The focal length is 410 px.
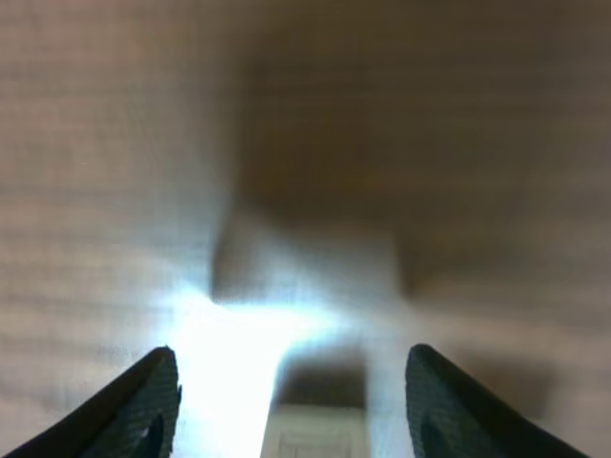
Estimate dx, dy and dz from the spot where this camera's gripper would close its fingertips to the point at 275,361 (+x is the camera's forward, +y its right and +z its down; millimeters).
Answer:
(26, -4, 5)

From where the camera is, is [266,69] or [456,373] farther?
[266,69]

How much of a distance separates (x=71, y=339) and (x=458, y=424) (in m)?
0.111

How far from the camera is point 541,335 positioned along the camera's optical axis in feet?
0.378

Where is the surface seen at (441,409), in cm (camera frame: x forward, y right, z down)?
(6.8, 2.2, 2.9)

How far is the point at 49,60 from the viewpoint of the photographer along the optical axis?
10.1cm

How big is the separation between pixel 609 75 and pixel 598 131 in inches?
0.50

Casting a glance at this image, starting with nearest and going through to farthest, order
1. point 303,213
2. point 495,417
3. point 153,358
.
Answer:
point 495,417 → point 153,358 → point 303,213

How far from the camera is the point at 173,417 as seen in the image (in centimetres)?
9.5

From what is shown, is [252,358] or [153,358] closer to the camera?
[153,358]

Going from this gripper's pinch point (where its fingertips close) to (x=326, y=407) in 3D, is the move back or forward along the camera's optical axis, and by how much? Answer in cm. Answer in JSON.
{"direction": "forward", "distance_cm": 2.9}

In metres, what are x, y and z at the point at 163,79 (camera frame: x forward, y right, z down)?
(0.102, -0.036, -0.038)

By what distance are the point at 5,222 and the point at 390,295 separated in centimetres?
11.0

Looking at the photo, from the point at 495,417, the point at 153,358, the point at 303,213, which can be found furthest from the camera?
the point at 303,213

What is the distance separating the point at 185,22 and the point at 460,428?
4.02 inches

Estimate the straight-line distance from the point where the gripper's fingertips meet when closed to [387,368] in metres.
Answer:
0.038

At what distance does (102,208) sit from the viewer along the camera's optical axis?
111mm

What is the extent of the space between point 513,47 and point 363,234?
0.184ft

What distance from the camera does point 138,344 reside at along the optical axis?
0.121m

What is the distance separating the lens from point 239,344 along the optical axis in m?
0.120

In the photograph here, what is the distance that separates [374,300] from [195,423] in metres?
0.069

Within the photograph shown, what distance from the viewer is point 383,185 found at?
0.349 feet

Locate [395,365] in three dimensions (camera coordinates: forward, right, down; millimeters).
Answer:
(119, 26, 39)

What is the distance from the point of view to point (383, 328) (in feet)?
0.382

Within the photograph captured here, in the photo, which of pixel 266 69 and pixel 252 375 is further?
pixel 252 375

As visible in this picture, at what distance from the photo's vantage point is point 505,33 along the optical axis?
0.317 ft

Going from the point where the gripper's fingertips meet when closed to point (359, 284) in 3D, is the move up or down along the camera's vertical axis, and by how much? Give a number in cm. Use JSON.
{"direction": "up", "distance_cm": 1.9}
